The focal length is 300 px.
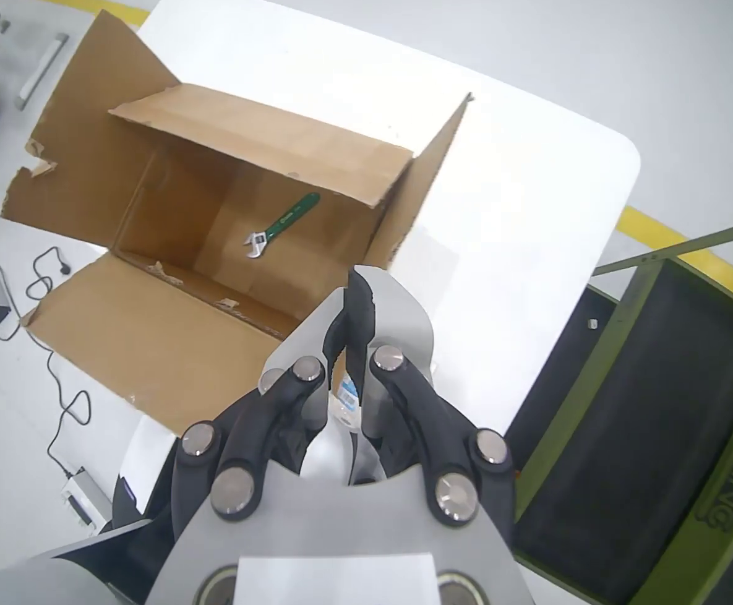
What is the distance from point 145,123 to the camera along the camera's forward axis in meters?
0.267

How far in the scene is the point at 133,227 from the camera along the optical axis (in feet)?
1.167

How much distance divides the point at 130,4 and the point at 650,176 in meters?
2.524

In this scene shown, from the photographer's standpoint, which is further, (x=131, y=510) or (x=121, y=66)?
(x=131, y=510)

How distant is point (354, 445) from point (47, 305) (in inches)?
16.31

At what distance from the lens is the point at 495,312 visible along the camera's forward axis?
1.429ft

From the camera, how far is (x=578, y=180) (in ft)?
1.411

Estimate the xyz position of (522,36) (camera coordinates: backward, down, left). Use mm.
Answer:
(-1059, -1034, -611)

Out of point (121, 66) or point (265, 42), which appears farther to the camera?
point (265, 42)

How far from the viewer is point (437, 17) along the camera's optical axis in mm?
1094

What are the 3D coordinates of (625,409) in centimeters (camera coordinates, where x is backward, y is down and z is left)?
(-58.6, 21.4, -51.8)

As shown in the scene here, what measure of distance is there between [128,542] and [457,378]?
0.781 m

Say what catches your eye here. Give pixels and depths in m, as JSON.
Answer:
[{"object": "green-framed rack", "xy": [647, 377], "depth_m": 0.582}]

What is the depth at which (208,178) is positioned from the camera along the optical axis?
1.427 feet

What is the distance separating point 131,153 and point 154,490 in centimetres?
85.3

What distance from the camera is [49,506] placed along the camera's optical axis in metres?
1.117

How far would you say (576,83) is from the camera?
3.401ft

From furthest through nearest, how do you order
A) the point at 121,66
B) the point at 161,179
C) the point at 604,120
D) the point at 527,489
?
the point at 604,120
the point at 527,489
the point at 161,179
the point at 121,66
